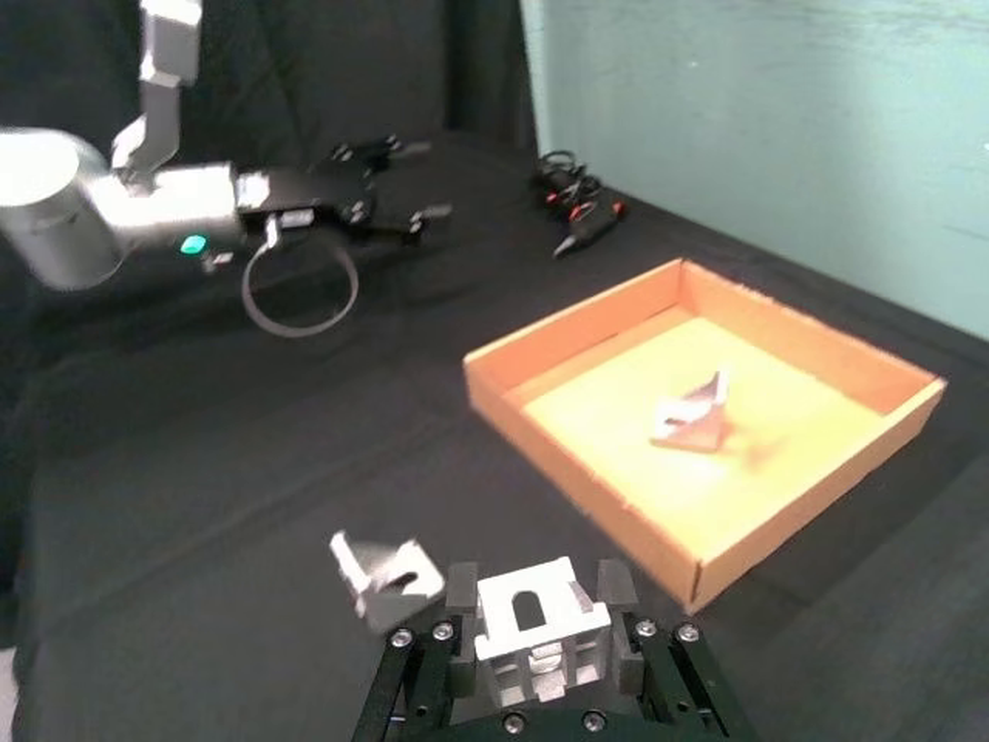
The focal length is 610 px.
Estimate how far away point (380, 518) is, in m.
0.347
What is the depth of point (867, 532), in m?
0.313
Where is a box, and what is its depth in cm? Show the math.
Position in the image: (825, 405)
Edge pixels: (602, 292), (826, 506)
Span in pixels = sqrt((826 - 602)**2 + (506 - 292)**2) = 310 px
Real span ~ 20.4 cm
Depth = focal length * real span / span in pixels = 610 * 20.4 / 310 = 40.1 cm
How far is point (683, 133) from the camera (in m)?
0.918
